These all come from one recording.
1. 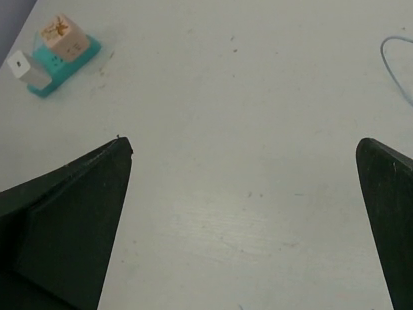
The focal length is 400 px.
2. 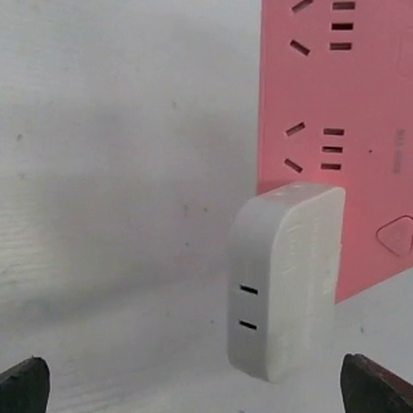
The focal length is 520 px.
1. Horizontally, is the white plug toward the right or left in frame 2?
right
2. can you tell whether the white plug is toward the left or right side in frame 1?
left
